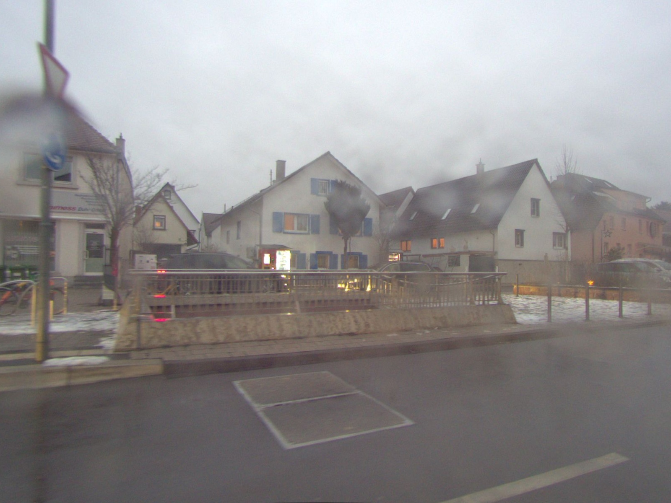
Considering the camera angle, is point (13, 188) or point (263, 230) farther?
point (263, 230)

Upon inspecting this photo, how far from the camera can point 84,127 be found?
528 cm

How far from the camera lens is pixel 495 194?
3340cm

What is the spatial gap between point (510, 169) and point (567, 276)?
17.3 meters

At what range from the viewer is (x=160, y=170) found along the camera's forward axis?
13997mm

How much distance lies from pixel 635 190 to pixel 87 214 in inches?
2157

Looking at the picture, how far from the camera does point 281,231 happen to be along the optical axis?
965 inches

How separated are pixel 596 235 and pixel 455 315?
40720 mm

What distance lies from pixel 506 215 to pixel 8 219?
30798 millimetres

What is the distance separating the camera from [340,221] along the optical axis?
79.0ft

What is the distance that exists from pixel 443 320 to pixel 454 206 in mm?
30282

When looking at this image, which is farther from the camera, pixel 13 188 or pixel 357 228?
pixel 357 228

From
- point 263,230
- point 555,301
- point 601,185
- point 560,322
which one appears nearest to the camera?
point 560,322

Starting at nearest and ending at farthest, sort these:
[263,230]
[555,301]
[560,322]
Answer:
1. [560,322]
2. [555,301]
3. [263,230]

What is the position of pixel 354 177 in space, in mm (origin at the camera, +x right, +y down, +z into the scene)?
(1166, -4547, 26346)

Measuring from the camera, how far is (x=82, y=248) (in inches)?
756

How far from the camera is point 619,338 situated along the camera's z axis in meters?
7.78

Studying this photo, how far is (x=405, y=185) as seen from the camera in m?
44.9

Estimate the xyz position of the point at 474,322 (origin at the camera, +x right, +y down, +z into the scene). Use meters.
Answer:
(2.77, 1.37, 8.31)

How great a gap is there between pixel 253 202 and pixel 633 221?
42383mm

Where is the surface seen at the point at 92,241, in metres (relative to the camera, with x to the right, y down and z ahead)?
(-11.63, -0.48, 19.43)

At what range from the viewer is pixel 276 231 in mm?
24380

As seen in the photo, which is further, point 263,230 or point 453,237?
point 453,237
